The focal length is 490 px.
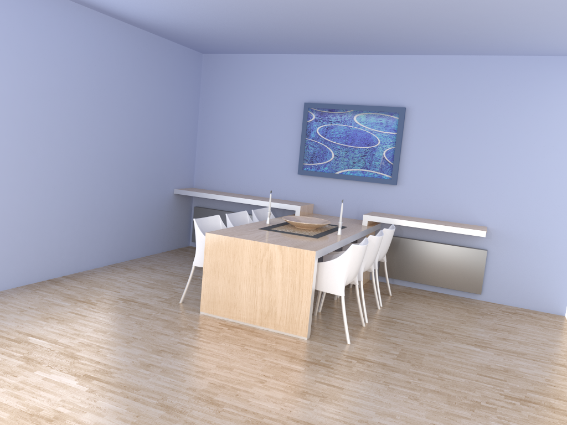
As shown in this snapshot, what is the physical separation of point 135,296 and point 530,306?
4.15m

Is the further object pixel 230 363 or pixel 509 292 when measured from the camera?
pixel 509 292

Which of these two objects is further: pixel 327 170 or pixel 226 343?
pixel 327 170

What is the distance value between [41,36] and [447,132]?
4.25 m

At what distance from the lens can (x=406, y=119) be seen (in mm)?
5728

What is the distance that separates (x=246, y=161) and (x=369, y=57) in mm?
2056

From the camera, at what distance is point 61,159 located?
480 centimetres

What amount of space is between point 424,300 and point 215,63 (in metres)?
4.10

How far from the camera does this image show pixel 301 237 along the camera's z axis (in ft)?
14.4

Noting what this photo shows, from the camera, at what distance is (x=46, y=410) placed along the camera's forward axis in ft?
8.48

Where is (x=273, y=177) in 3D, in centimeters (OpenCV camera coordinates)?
(-13, -46, 646)

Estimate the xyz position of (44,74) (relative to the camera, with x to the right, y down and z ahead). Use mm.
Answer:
(-2195, -1261, 4501)

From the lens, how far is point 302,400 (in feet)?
9.62

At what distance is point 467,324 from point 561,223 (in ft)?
5.24

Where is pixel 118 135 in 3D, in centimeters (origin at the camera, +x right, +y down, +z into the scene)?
(-184, -86, 547)

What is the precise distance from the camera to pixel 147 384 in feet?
9.69

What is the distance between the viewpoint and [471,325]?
4.64m

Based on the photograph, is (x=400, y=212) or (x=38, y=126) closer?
(x=38, y=126)

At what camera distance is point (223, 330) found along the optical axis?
3930 mm

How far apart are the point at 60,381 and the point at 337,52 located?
4.60m

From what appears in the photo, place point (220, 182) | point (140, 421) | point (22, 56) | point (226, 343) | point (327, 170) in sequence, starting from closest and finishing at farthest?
point (140, 421), point (226, 343), point (22, 56), point (327, 170), point (220, 182)

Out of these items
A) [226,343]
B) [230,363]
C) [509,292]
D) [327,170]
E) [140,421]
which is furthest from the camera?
[327,170]

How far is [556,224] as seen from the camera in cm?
520
